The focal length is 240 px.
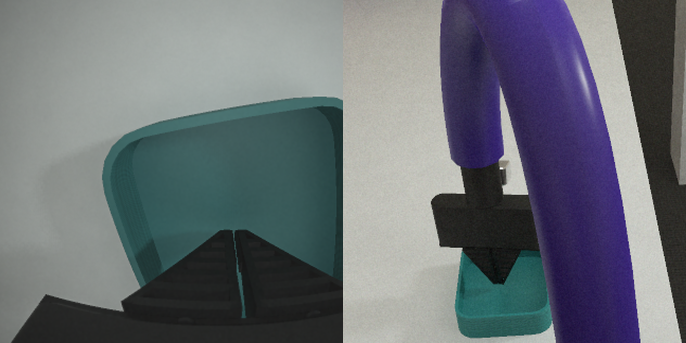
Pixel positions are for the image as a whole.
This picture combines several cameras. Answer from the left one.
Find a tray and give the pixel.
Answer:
(246, 185)

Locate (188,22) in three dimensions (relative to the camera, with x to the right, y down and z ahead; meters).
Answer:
(0.006, -0.072, 0.104)

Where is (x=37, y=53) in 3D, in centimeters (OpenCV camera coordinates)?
(-8.2, -6.7, 12.0)

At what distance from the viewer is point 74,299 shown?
166mm

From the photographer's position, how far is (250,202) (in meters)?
0.120

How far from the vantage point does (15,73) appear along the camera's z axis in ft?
0.410

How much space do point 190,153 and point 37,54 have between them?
0.108 m

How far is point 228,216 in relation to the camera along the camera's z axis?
124mm

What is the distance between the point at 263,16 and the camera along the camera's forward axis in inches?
3.80

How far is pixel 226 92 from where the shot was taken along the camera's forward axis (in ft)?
0.361

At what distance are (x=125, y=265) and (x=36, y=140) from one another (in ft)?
0.307

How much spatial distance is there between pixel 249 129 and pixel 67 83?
0.099 meters

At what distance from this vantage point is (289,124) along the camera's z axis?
0.348 ft

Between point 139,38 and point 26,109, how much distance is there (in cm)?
8.0

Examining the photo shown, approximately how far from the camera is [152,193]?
12.7cm
